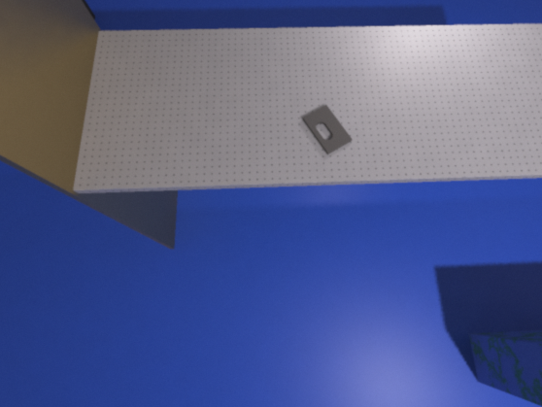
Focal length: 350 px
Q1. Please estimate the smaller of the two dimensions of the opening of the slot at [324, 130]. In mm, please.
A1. 30

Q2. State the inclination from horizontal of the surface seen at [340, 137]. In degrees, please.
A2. 0

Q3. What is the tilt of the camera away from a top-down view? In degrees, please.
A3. 16

